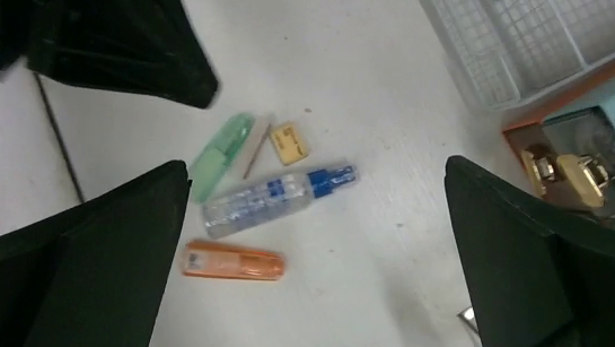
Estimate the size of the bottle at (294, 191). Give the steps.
True size: about 13.5 cm
Opposite edges: (205, 221), (356, 171)
Size in pixels = sqrt((356 - 205)^2 + (221 - 171)^2) = 159 px
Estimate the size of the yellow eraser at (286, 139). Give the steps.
True size: about 3.3 cm
Opposite edges: (280, 126), (297, 160)
Size in pixels = sqrt((297 - 280)^2 + (160 - 126)^2) = 38 px
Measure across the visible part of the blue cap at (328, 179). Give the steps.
True size: about 3.9 cm
Opposite edges: (312, 185), (355, 171)
Size in pixels = sqrt((355 - 312)^2 + (185 - 171)^2) = 45 px
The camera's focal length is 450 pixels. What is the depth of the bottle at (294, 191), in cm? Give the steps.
Distance = focal length * true size / size in pixels = 450 * 13.5 / 159 = 38.2 cm
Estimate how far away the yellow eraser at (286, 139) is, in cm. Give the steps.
Distance = focal length * true size / size in pixels = 450 * 3.3 / 38 = 39.1 cm
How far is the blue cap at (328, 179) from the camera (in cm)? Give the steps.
Distance = focal length * true size / size in pixels = 450 * 3.9 / 45 = 39.0 cm
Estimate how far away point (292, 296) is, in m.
0.38
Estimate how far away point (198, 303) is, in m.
0.37
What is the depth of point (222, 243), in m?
0.38
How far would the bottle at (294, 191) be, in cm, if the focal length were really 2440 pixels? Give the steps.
Distance = focal length * true size / size in pixels = 2440 * 13.5 / 159 = 207.2 cm
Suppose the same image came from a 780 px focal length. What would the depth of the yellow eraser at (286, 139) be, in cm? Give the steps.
Distance = focal length * true size / size in pixels = 780 * 3.3 / 38 = 67.7 cm
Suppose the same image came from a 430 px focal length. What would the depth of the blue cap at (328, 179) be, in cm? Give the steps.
Distance = focal length * true size / size in pixels = 430 * 3.9 / 45 = 37.3 cm
